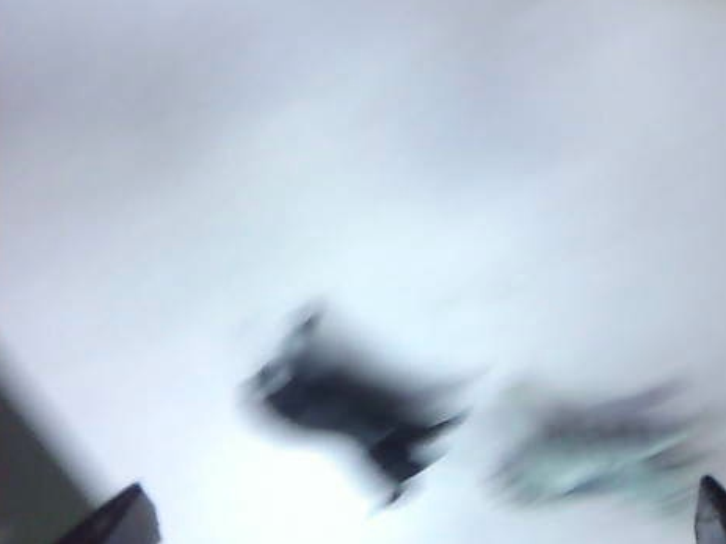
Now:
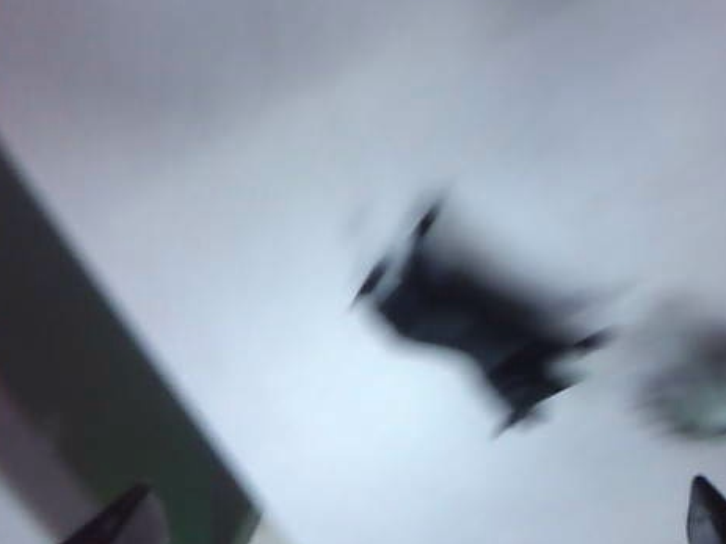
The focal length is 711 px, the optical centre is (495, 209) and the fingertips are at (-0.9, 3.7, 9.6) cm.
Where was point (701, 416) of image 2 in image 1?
[542, 483]
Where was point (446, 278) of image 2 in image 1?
[329, 372]
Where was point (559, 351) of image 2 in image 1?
[423, 434]
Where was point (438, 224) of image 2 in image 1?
[321, 325]
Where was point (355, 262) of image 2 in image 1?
[245, 364]
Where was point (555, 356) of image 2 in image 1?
[419, 439]
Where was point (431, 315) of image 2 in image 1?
[316, 405]
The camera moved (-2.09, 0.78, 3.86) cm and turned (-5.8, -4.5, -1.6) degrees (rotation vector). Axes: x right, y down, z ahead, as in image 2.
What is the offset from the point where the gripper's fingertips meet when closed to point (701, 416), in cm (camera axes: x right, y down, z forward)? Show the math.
Match in image 1: (542, 483)
Lens distortion: small
Without the rotation = (542, 483) rotated by (5.8, 4.5, 1.6) degrees = (590, 407)
Disparity in x = 590 - 701 = -111 px
Pixels from centre = 590 - 495 = 95 px
Depth = (focal length × move right - pixels from centre × move ahead) / disparity = (711 × (-2.09) - 95 × 3.86) / (-111) = (-1485.99 - 366.7) / (-111) = -1852.69 / (-111) = 16.7 cm
Right of the camera = (x - centre x) × depth / focal length = (701 - 495) × 16.7 / 711 = 4.8 cm
Down from the camera = (y - centre y) × depth / focal length = (416 - 209) × 16.7 / 711 = 4.9 cm
From the fingertips = (right, down, depth) - fingertips = (4.8, 4.9, 16.7) - (-0.9, 3.7, 9.6) = (5.7, 1.2, 7.1) cm
Between the fingers? no
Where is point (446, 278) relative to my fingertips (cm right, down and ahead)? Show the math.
Match in image 1: (329, 372)
Lens distortion: small
Without the rotation = (329, 372) rotated by (5.8, 4.5, 1.6) degrees = (386, 292)
Disparity in x = 386 - 446 = -60 px
Pixels from centre = 386 - 495 = -109 px
Depth = (focal length × move right - pixels from centre × move ahead) / disparity = (711 × (-2.09) - (-109) × 3.86) / (-60) = (-1485.99 - (-420.74)) / (-60) = -1065.25 / (-60) = 17.8 cm
Right of the camera = (x - centre x) × depth / focal length = (446 - 495) × 17.8 / 711 = -1.2 cm
Down from the camera = (y - centre y) × depth / focal length = (278 - 209) × 17.8 / 711 = 1.7 cm
From the fingertips = (right, down, depth) - fingertips = (-1.2, 1.7, 17.8) - (-0.9, 3.7, 9.6) = (-0.3, -2.0, 8.2) cm
Between the fingers? no
